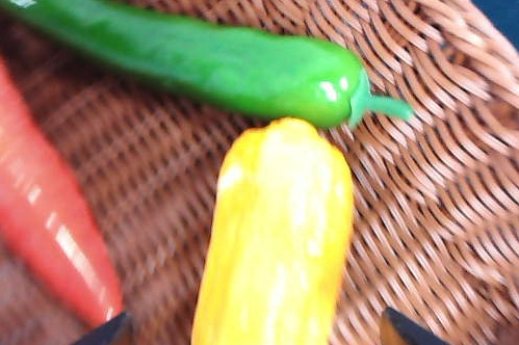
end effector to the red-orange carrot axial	5.4 centimetres
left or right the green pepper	left
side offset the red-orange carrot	left by 8.6 centimetres
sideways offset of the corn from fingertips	right by 0.3 centimetres
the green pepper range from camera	17.5 centimetres
